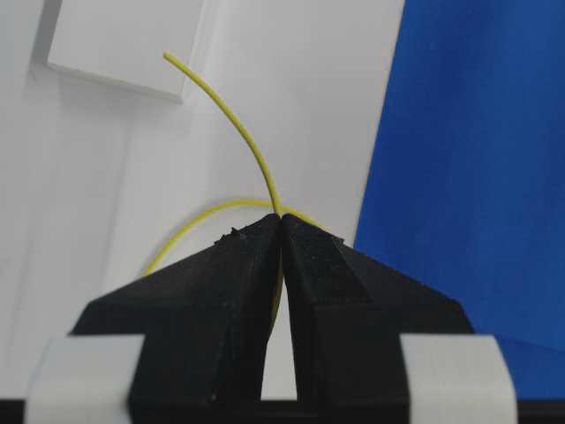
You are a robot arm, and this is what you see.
Looking at pixel (x=461, y=344) and pixel (x=106, y=245), the one further back is pixel (x=106, y=245).
Looking through the camera, pixel (x=165, y=39) is about 232 millimeters away.
The estimated depth of pixel (x=459, y=87) from the camera is 272 millimeters.
The camera sees pixel (x=531, y=18) at a depth of 276 millimeters.
The range from the camera to pixel (x=219, y=137) is 254 millimeters.
From the viewpoint of this photo, pixel (x=363, y=85) is 264 millimeters away.
